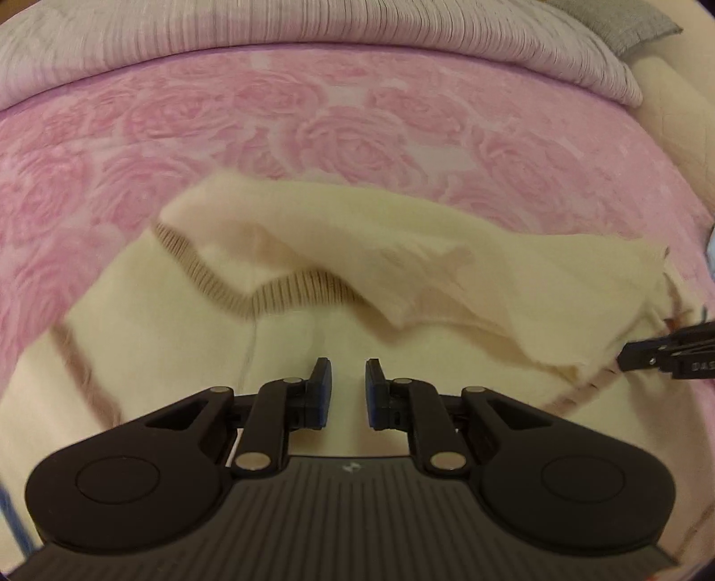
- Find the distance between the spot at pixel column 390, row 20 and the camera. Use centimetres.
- 39.7 cm
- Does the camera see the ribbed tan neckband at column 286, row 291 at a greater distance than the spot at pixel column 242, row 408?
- Yes
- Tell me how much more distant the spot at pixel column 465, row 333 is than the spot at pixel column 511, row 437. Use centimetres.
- 12.4 cm
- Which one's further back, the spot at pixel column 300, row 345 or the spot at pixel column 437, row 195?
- The spot at pixel column 437, row 195
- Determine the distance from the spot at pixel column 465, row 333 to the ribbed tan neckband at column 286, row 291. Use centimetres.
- 10.6 cm
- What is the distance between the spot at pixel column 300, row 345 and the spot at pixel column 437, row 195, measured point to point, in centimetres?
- 17.7 cm
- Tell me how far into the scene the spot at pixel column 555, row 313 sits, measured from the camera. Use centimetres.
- 21.4 cm
